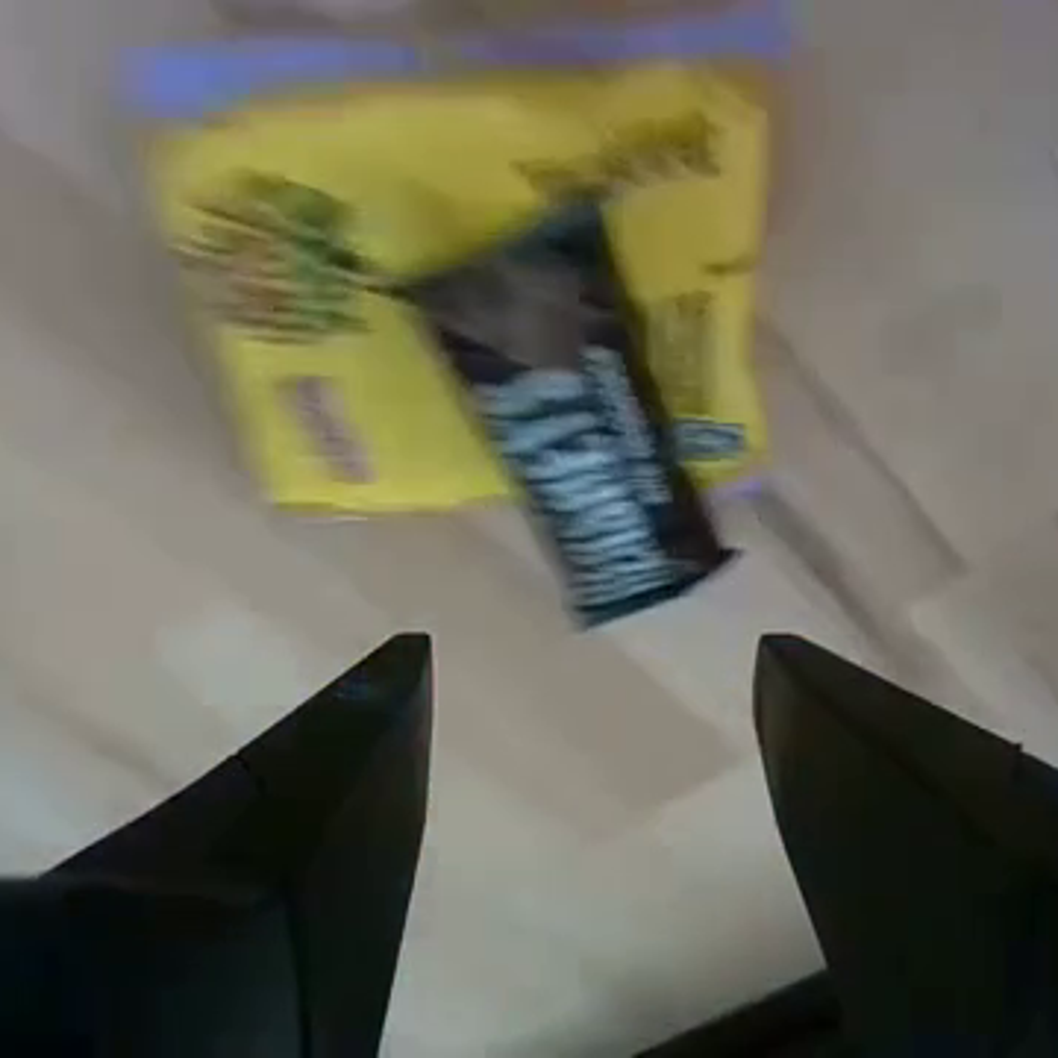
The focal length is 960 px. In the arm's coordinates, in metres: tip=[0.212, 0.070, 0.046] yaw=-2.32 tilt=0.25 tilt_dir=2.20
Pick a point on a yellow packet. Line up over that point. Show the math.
Yellow packet: pixel (333, 186)
Spot straight below the gripper: (614, 502)
Error right in the image ≈ -0.039 m
Error up in the image ≈ 0.043 m
Image right, in the arm's axes = (cos(yaw), sin(yaw)) = (cos(-2.32), sin(-2.32)) = (-0.681, -0.732)
Image up, in the arm's axes = (-sin(yaw), cos(yaw)) = (0.732, -0.681)
Move = error right × image right + error up × image up = -0.039 × (-0.681, -0.732) + 0.043 × (0.732, -0.681) = (0.058, -0.001) m
Goal = tip + move = (0.212, 0.070) + (0.058, -0.001) = (0.270, 0.069) m
Distance to move = √(0.058² + (-0.001)²) = 0.058 m
Lined up before moving (within 0.02 m)? 0.058 ≥ 0.02, so no
